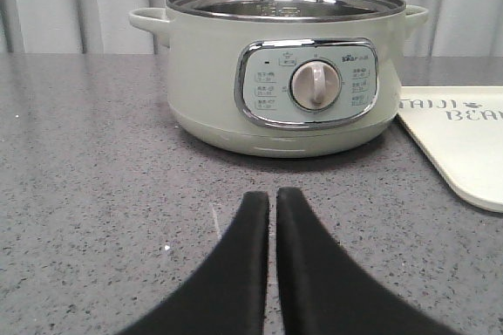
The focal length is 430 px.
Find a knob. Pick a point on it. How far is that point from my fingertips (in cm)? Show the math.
Where the fingertips would meet: pixel (269, 217), depth: about 12.0 cm
Knob: pixel (315, 82), depth: about 33.3 cm
Forward = object depth - fingertip depth = 33.3 - 12.0 = 21.3 cm
Right of the fingertips: about 3.6 cm
Down from the fingertips: about -5.1 cm
Total distance = sqrt(forward^2 + right^2 + down^2) = sqrt(21.3^2 + 3.6^2 + (-5.1)^2) = 22.2 cm
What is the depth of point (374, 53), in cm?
35.9
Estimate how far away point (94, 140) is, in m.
0.442
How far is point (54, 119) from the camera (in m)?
0.491
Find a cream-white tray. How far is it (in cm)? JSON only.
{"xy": [489, 137], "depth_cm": 44.4}
